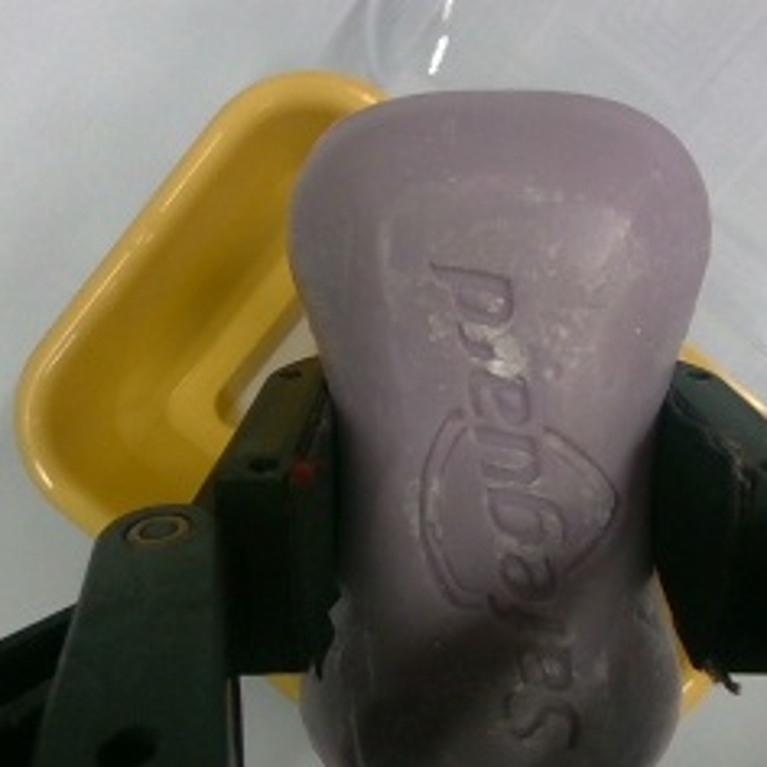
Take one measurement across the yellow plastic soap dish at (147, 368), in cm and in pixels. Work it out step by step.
Real size ≈ 9.1 cm
Edge pixels: (57, 506), (344, 76)
Size in the image = sqrt((344 - 57)^2 + (506 - 76)^2) = 517 px
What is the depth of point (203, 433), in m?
0.149
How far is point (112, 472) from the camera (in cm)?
13.6
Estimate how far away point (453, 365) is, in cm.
7.0
